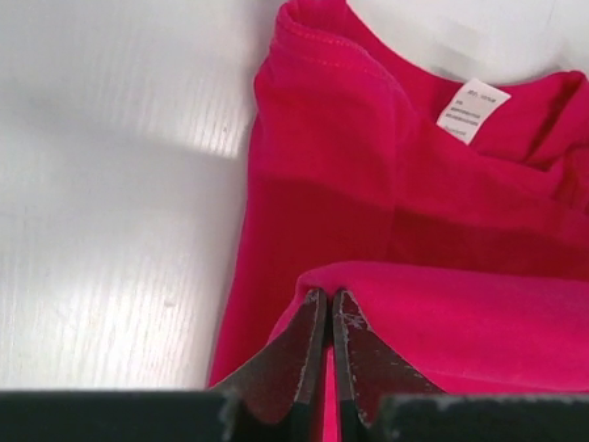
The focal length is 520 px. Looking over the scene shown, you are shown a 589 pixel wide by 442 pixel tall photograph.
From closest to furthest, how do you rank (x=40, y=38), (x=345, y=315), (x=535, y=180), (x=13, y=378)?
(x=345, y=315)
(x=40, y=38)
(x=13, y=378)
(x=535, y=180)

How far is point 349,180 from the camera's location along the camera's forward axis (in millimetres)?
237

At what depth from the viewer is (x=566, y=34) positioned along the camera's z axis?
0.262 metres

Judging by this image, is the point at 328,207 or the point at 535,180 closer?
the point at 328,207

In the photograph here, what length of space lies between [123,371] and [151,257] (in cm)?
5.6

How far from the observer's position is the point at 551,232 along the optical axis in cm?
28.7

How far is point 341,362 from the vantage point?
3.51 inches

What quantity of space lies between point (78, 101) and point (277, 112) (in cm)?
7.8

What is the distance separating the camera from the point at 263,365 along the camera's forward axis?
0.088 metres

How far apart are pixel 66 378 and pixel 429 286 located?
0.542 ft

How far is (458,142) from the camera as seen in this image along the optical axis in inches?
10.23

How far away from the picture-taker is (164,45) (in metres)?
0.207

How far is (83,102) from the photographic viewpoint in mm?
204

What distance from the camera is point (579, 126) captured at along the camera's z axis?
277mm

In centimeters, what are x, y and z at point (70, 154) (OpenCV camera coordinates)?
(-8.9, -2.6, 20.7)

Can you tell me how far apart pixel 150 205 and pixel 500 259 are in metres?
0.191

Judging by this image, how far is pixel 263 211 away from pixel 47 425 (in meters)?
0.200

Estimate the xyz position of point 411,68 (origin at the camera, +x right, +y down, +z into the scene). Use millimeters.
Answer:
(55, -71, 239)

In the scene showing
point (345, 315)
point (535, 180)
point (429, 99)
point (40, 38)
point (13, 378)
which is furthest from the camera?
point (535, 180)

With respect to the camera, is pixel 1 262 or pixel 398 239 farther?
pixel 398 239

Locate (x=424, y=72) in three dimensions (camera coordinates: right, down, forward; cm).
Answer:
(6.2, -7.1, 24.2)

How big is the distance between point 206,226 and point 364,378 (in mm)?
160

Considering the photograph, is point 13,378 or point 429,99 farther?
point 429,99
